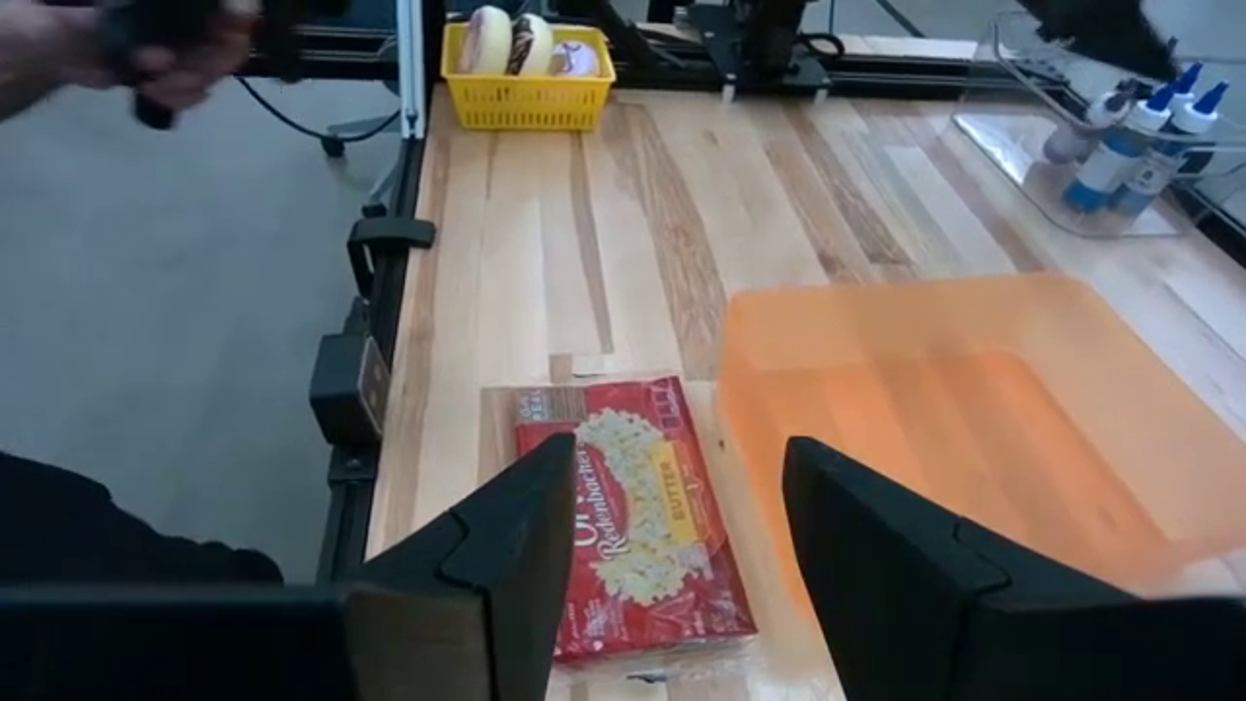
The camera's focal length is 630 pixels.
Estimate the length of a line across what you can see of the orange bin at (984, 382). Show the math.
Physical span ≈ 26.4 cm
Edges: (741, 455), (1223, 425)
Span in pixels = √((1223 - 741)² + (455 - 425)²) = 483 px
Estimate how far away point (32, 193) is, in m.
1.77
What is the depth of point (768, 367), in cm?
42.2
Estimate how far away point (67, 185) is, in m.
1.82
